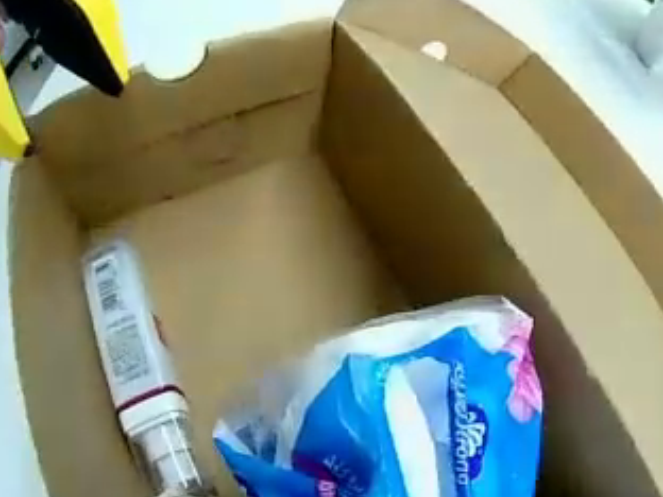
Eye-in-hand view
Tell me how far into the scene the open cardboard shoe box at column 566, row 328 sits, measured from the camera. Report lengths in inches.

4.7

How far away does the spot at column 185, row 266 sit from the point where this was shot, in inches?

8.7

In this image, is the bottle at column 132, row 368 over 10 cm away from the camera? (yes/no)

yes

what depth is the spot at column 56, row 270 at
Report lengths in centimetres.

16.3

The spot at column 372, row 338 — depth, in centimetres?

9.7

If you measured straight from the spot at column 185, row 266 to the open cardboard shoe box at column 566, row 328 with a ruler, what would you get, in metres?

0.178

